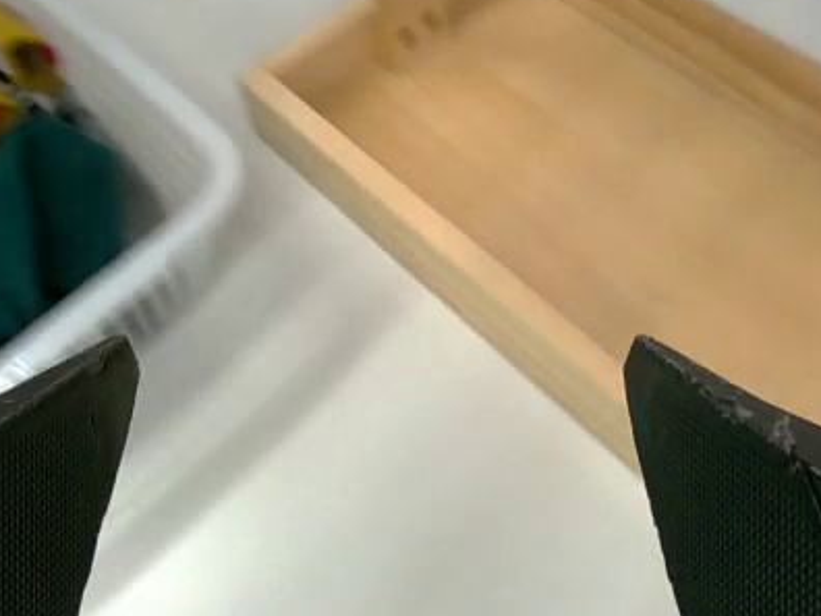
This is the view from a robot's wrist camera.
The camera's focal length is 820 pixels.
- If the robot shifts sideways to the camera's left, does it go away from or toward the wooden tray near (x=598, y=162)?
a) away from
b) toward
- a) away from
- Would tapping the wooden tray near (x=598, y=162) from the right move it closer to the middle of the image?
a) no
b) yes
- b) yes
